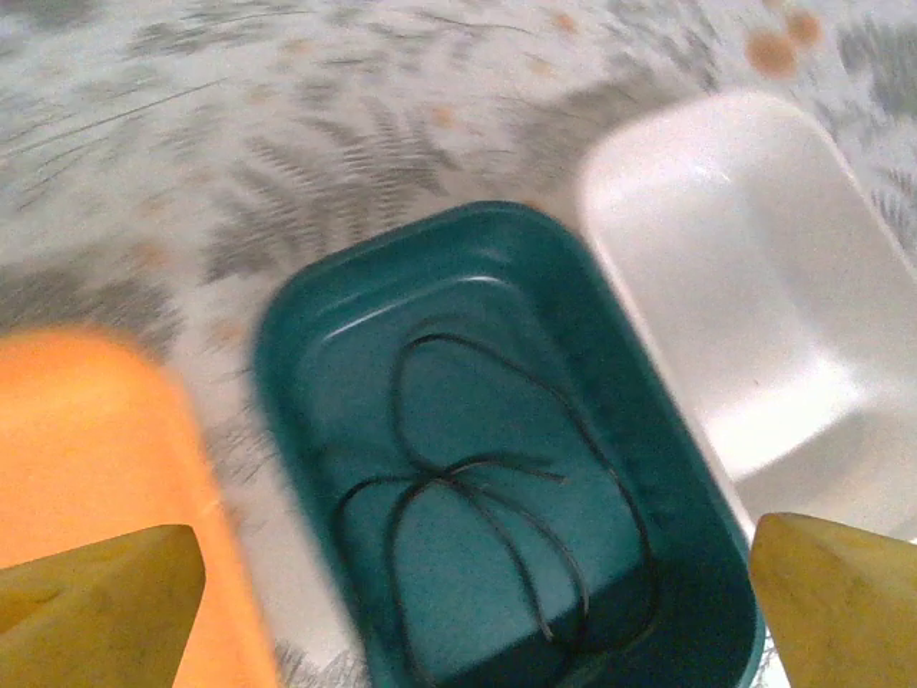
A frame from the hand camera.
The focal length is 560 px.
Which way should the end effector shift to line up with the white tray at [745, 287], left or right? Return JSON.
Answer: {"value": "right"}
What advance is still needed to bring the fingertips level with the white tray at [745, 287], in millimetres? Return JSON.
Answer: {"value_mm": 259}
